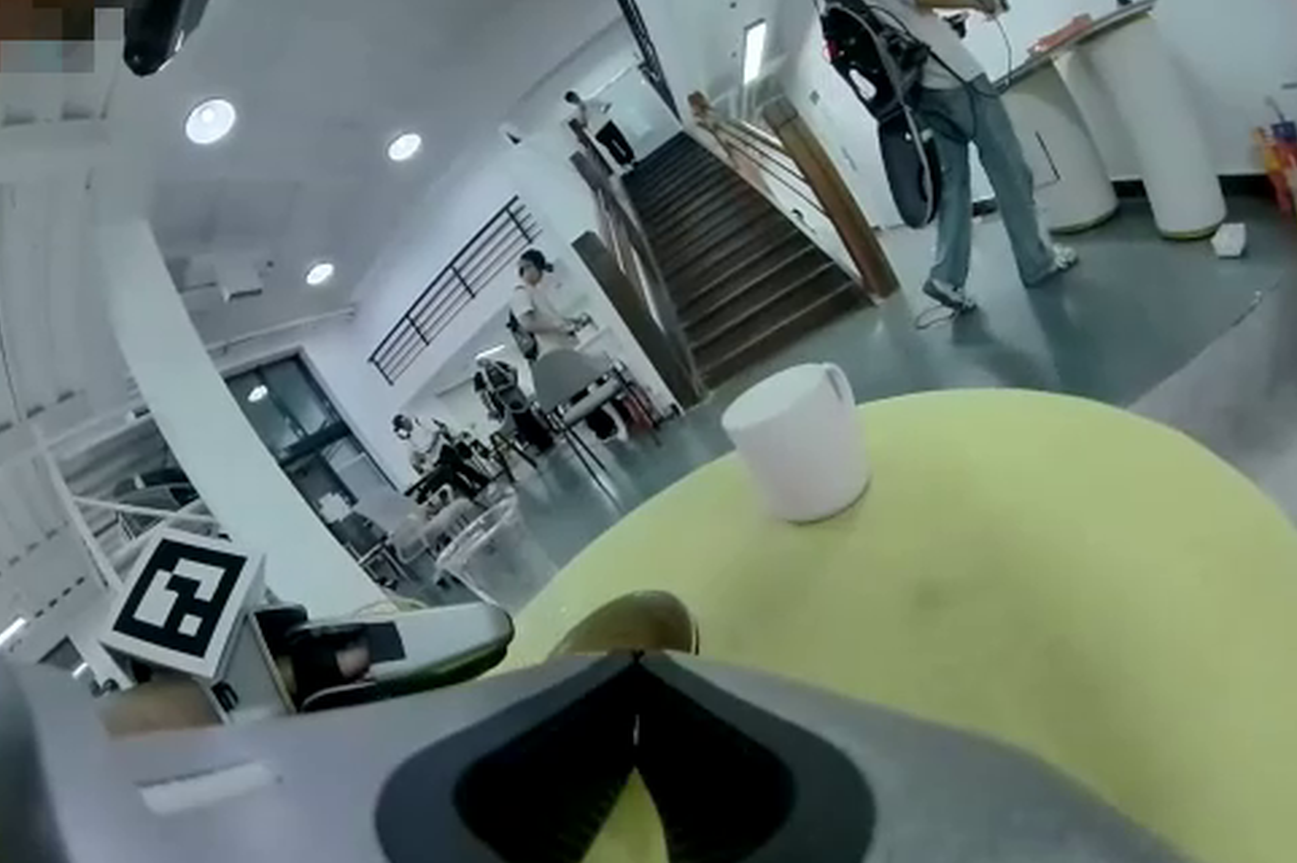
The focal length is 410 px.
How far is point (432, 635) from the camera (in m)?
0.172
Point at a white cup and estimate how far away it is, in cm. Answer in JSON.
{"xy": [799, 438], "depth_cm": 25.3}
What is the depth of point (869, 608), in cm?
19.4
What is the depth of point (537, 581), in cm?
36.0
